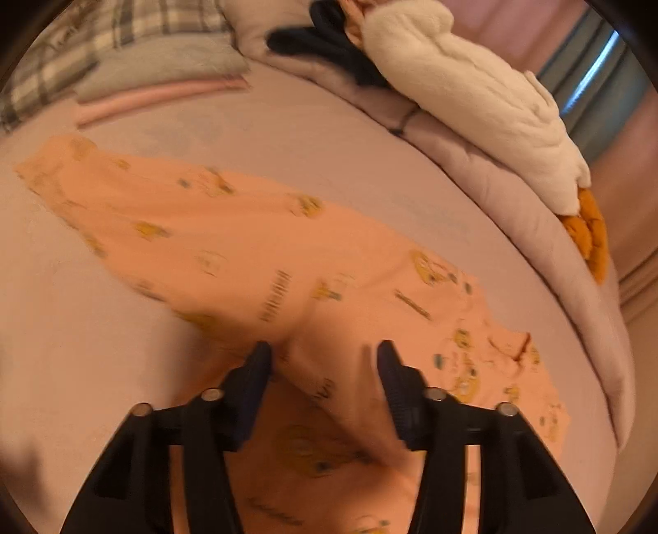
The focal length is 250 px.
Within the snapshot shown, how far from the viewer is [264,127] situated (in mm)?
247

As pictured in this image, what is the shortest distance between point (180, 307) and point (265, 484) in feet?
0.347

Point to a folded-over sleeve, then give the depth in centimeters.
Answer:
[341,386], 12.9 centimeters

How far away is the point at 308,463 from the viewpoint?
0.353 feet

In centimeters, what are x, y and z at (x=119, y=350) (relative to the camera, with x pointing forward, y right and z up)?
(10.4, -11.6, -3.7)

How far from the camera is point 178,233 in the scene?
0.145 m

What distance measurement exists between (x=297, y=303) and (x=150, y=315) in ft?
0.293

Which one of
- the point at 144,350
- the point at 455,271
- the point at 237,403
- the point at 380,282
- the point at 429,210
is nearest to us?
the point at 237,403

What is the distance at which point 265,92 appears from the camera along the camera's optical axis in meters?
0.303

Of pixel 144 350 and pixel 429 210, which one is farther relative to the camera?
pixel 429 210

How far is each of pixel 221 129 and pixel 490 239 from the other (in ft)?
1.178

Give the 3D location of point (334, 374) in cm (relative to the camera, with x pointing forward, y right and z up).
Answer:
(13.2, 0.4, -4.9)

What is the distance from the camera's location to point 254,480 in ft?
0.308

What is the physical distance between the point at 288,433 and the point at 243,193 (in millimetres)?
171

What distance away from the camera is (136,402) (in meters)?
0.094

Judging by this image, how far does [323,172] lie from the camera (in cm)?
23.3

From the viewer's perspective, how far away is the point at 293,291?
154 mm

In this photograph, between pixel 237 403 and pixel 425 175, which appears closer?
pixel 237 403
